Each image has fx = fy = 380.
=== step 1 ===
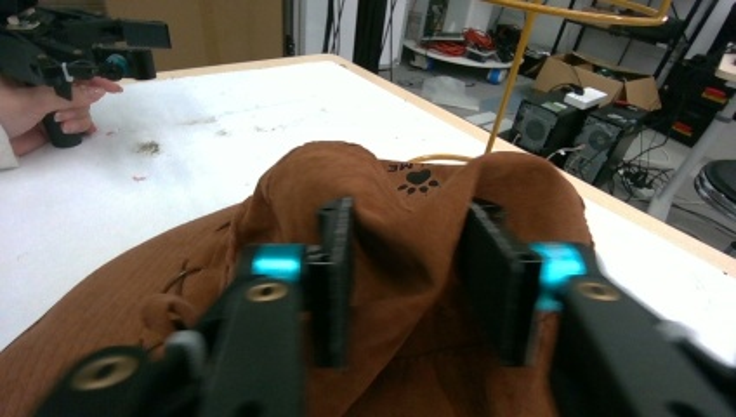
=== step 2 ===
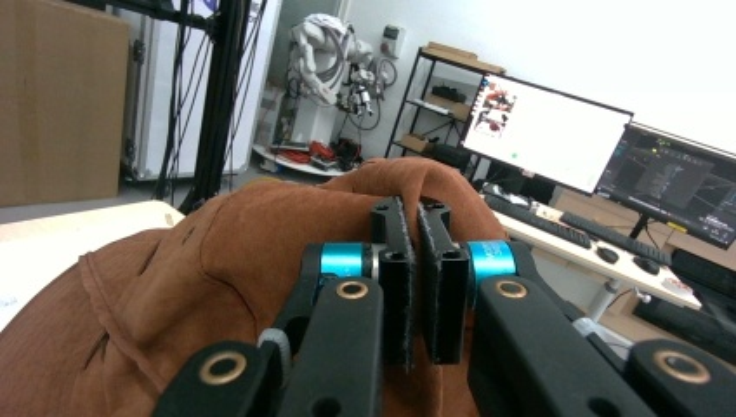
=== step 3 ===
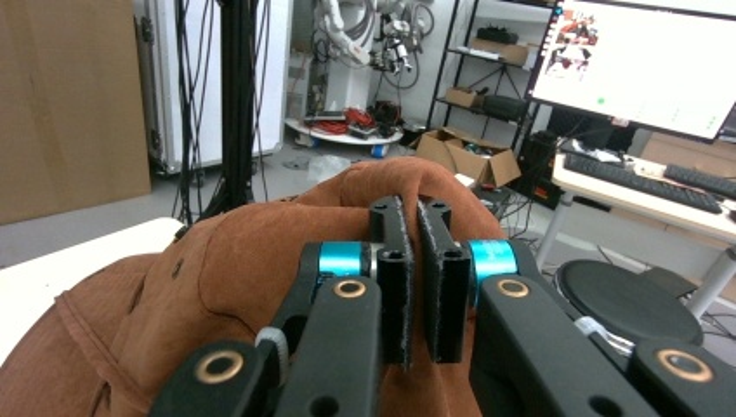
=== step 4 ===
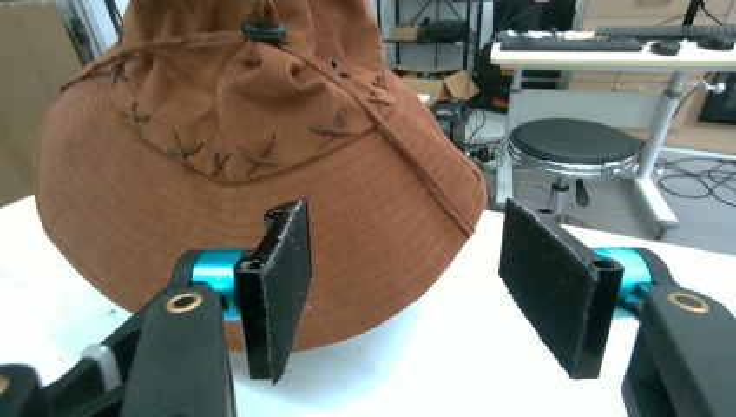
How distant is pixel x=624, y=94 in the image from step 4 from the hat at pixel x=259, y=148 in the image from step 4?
181 centimeters
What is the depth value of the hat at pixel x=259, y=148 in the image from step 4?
20 centimeters
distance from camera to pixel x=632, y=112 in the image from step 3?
129 centimeters
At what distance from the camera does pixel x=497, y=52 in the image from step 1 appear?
274 centimeters
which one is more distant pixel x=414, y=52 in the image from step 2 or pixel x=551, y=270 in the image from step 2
pixel x=414, y=52 in the image from step 2
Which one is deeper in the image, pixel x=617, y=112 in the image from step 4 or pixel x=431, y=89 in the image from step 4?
pixel x=431, y=89 in the image from step 4
